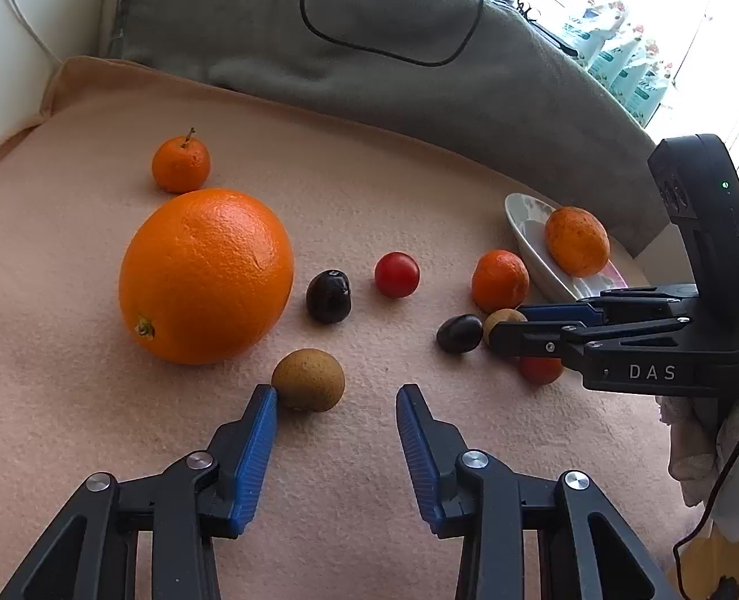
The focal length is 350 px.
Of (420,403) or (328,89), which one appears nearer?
(420,403)

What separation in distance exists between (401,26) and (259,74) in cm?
13.8

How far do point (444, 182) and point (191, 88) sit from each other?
0.258m

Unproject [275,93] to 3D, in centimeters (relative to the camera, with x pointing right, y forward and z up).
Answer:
(-8.3, 27.8, 19.2)

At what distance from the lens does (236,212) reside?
0.110 meters

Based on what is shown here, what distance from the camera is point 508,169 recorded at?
37.2cm

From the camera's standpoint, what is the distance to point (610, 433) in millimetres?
191

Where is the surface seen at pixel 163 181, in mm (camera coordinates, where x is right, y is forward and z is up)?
(-120, 172, 71)

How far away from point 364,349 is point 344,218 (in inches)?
3.89

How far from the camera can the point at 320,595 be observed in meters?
0.086

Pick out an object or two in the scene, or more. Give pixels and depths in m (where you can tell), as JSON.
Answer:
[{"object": "dark plum", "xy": [329, 296], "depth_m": 0.159}, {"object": "grey-green blanket", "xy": [345, 32], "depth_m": 0.242}, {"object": "cherry tomato", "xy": [396, 273], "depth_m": 0.183}, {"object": "black cable", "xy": [432, 64]}, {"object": "small brown fruit", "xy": [309, 379], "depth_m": 0.120}, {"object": "small mandarin", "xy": [180, 164], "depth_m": 0.171}]

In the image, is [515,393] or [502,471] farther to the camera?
[515,393]

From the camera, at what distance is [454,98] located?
0.288m

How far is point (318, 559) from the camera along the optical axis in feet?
0.311

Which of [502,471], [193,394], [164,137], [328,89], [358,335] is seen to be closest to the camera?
[502,471]

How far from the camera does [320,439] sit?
12.6cm

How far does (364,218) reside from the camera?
233mm

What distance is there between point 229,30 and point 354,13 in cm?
11.6
